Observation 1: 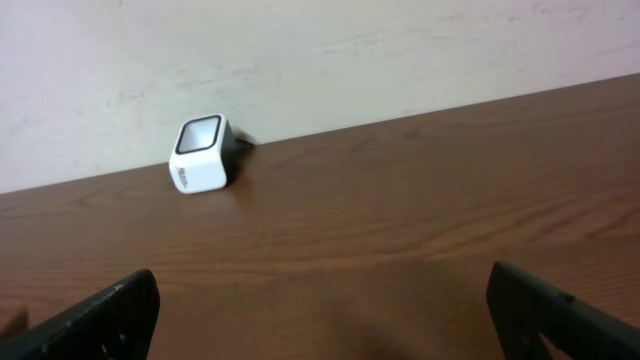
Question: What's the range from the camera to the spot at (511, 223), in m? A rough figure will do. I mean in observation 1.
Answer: 0.31 metres

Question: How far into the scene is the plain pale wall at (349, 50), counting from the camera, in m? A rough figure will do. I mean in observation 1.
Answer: 0.53 metres

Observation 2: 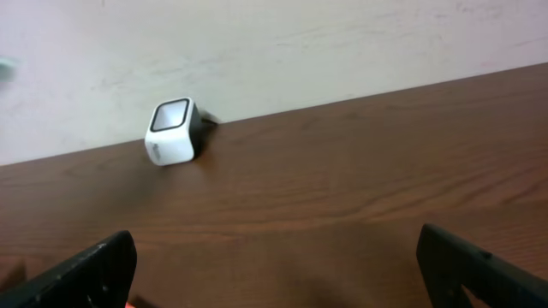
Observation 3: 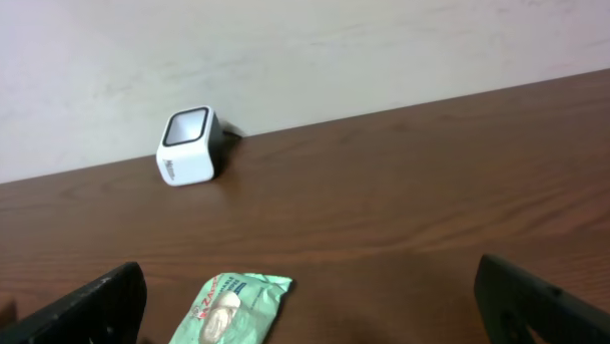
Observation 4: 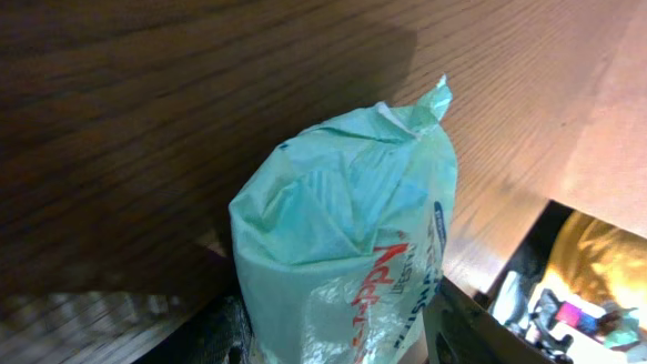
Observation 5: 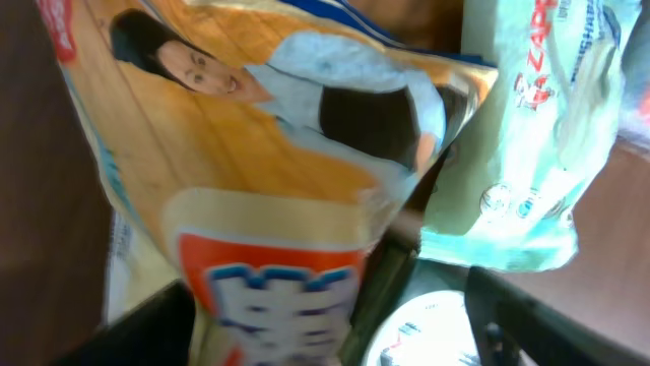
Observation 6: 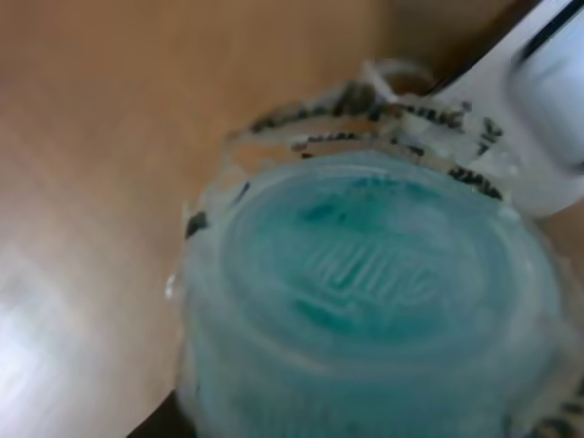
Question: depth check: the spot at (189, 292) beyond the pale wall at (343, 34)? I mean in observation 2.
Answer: no

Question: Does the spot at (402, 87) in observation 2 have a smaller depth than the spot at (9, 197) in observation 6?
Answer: no

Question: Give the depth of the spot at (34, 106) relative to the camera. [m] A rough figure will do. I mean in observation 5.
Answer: 0.11 metres

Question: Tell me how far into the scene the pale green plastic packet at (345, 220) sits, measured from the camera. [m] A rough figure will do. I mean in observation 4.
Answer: 0.07 metres

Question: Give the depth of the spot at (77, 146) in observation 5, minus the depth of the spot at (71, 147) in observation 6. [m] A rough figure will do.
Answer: -0.08 metres

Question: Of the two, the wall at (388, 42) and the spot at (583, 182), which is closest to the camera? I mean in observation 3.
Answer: the spot at (583, 182)

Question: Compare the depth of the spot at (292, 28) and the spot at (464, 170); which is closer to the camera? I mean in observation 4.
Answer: the spot at (292, 28)

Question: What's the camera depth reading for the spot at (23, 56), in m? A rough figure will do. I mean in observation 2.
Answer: 0.58 metres

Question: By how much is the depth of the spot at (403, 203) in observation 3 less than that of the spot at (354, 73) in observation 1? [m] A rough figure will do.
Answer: 0.17 metres

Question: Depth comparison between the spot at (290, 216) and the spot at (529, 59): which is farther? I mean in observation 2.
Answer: the spot at (529, 59)

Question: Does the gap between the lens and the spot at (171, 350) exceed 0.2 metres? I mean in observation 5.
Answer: no

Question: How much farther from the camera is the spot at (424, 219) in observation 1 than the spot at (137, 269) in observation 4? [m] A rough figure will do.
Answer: 0.27 metres

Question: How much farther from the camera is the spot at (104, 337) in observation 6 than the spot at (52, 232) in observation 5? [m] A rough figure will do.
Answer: 0.09 metres

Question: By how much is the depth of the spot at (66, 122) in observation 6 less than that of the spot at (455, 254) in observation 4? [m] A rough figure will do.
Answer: 0.07 metres

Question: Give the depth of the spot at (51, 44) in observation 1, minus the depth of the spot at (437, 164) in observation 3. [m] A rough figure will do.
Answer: 0.13 metres

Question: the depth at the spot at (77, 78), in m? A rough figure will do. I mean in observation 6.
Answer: 0.19 metres

